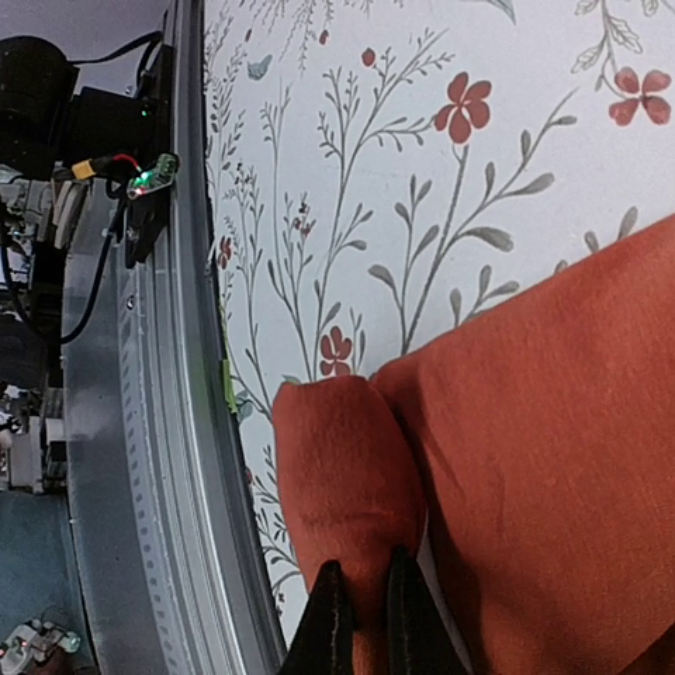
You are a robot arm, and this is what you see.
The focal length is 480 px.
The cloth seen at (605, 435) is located 2.3 inches from the end effector's fingertips.
